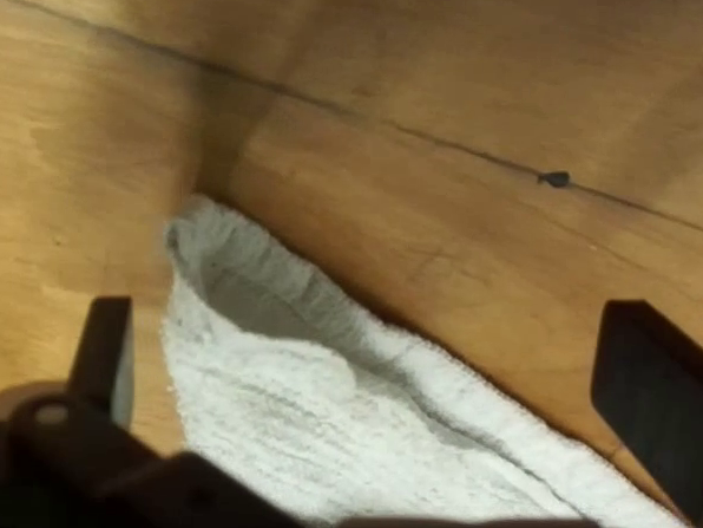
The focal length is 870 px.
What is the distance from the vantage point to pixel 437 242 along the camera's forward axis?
0.677 feet

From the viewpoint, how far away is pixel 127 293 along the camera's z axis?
0.21 meters

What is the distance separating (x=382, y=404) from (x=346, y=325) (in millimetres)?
29

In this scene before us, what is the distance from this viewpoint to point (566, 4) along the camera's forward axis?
0.17 meters

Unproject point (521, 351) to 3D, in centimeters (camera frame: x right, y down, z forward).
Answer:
(4.3, 2.2, 23.4)

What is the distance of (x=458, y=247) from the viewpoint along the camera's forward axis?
0.21 metres

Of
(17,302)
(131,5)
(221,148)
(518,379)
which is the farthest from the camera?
(518,379)

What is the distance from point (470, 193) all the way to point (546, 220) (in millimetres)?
19

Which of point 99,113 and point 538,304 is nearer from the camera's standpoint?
point 99,113

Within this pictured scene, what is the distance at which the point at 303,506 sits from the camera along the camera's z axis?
265mm

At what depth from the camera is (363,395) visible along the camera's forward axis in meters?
0.23

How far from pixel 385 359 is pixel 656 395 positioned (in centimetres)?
8.5

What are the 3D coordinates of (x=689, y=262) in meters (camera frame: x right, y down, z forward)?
(0.076, -0.001, 0.214)

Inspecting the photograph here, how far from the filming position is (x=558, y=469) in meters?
0.26

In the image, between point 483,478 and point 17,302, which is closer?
point 17,302

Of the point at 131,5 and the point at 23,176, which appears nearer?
the point at 131,5

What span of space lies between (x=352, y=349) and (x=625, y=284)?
0.07 meters

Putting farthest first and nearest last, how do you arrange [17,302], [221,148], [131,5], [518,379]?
[518,379] > [17,302] > [221,148] > [131,5]

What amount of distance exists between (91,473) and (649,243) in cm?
14.9

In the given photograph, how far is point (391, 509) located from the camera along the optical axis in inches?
10.72

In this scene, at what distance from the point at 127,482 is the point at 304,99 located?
10.3cm

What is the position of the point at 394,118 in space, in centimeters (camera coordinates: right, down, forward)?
(0.9, -3.0, 18.1)

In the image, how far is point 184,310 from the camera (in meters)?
0.19
